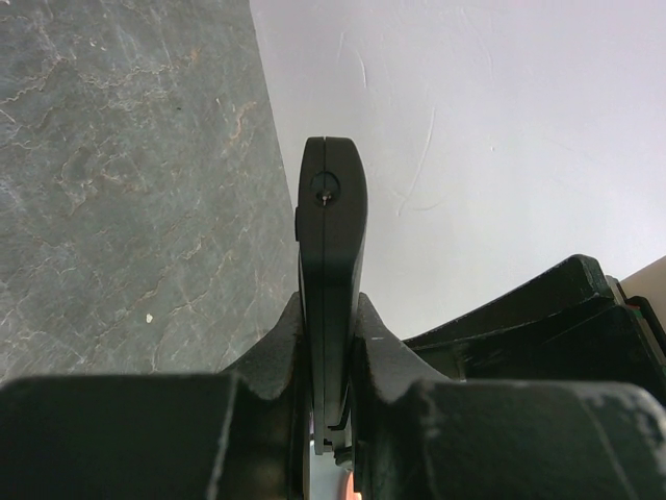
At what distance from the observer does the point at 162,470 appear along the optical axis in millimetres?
30

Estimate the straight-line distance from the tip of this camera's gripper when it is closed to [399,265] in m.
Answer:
0.66

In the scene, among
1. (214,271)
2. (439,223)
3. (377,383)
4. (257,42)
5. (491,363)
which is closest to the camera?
(377,383)

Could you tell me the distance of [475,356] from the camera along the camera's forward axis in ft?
0.63

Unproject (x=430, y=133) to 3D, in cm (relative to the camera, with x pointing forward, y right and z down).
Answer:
(71.8, 16.0, -20.6)

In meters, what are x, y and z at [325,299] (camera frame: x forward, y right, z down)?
(0.084, -0.003, 0.010)

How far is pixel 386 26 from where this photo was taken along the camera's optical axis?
677mm

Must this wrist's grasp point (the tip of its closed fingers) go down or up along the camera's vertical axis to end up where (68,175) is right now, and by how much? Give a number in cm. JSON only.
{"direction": "up", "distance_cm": 6.4}

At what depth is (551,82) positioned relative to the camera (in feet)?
2.21

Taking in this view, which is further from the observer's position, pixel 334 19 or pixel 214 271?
pixel 334 19

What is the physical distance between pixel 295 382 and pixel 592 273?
0.14 m

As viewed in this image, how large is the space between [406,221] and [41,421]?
2.474 feet

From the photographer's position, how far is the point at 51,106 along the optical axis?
9.28 inches

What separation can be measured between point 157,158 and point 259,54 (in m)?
0.43

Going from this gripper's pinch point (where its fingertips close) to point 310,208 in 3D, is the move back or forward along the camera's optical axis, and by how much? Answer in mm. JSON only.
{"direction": "back", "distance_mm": 70}

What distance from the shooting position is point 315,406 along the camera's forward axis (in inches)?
4.60

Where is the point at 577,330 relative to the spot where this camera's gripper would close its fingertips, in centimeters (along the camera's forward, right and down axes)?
(2.1, 10.2, 1.4)

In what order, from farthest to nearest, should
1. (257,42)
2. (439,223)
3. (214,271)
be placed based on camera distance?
(439,223)
(257,42)
(214,271)

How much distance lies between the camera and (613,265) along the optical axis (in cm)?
75.0

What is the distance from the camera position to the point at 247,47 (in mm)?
620

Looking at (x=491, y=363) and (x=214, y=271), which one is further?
(x=214, y=271)

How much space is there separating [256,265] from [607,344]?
42.1 cm

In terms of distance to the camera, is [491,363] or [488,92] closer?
[491,363]

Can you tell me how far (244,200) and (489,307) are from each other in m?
0.39

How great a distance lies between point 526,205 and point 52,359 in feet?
2.40

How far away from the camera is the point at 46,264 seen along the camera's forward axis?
0.709ft

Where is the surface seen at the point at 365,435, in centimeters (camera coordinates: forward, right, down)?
(7.6, 0.5, 3.5)
